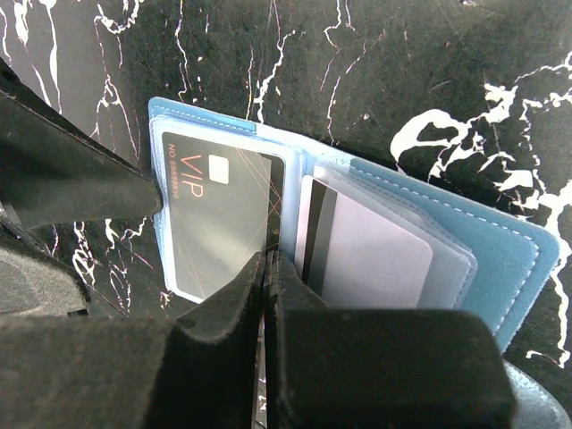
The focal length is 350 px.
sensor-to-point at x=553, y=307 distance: 10.4 centimeters
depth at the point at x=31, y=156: 14.8 centimeters
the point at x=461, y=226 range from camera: 10.2 centimeters
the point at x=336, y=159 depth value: 11.8 centimeters
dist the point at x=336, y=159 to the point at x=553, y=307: 7.9 centimeters
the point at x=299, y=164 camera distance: 12.3 centimeters
